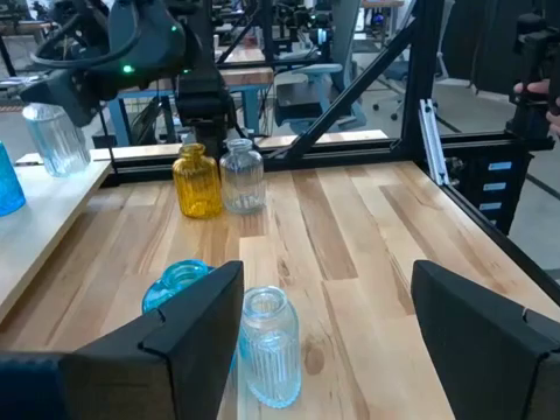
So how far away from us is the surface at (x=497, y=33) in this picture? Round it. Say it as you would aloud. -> Three hundred thirty-nine centimetres
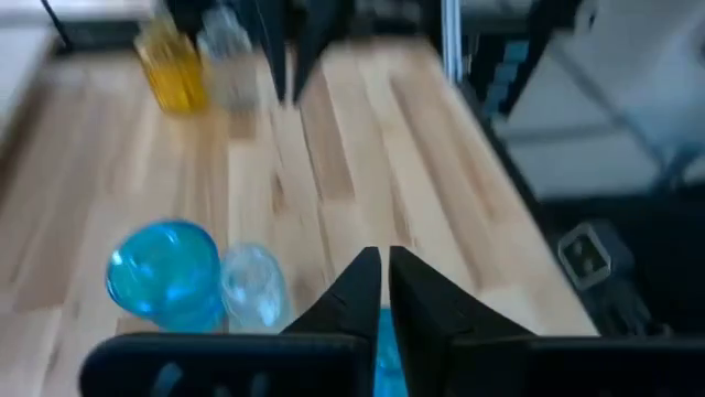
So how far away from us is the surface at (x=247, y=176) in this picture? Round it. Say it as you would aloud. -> Thirty-nine centimetres
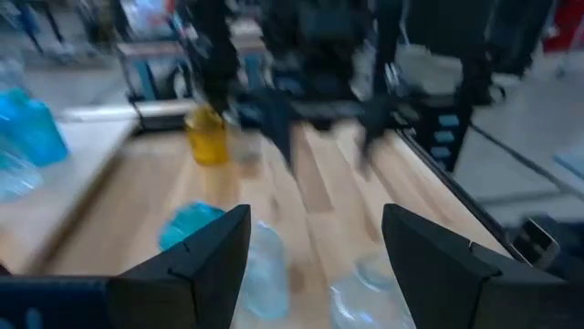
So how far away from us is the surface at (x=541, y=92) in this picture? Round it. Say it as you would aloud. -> Three hundred four centimetres
